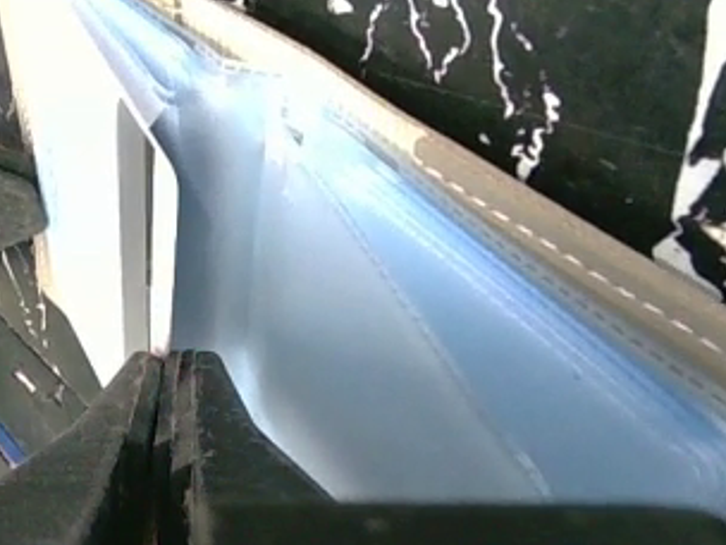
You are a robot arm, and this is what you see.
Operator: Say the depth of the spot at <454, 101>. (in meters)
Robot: 0.112
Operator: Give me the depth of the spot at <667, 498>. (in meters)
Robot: 0.096
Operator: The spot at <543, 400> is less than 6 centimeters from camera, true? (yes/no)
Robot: No.
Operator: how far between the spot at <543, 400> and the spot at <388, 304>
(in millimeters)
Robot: 23
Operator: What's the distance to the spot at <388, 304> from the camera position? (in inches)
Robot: 4.6
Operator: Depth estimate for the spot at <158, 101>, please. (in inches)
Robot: 5.0
